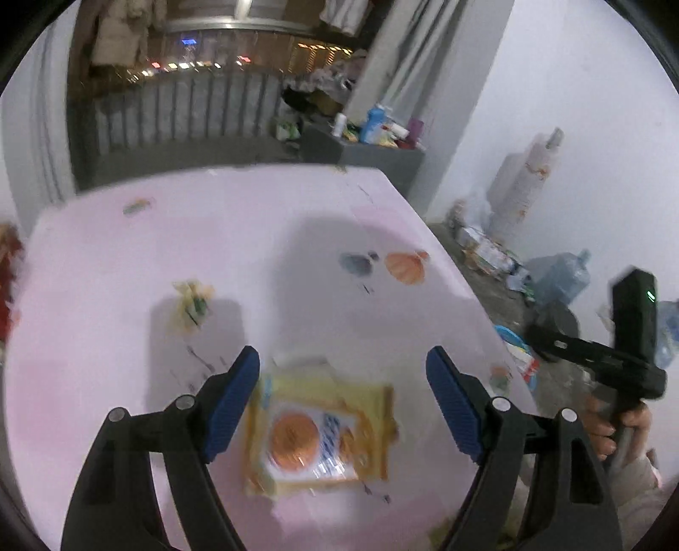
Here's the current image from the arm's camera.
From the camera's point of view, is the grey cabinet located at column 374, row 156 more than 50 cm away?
yes
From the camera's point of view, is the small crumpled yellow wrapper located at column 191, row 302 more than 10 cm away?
yes
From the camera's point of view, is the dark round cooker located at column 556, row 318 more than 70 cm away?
yes
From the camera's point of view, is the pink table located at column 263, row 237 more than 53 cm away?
no
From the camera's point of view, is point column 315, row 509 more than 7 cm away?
yes
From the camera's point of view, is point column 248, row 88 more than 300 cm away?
no
